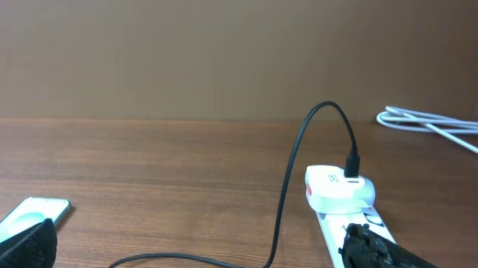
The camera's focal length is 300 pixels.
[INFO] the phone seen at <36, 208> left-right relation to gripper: left
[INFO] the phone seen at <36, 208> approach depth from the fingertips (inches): 9.0
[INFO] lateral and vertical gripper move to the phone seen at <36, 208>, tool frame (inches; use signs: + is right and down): [-8.3, 7.0]
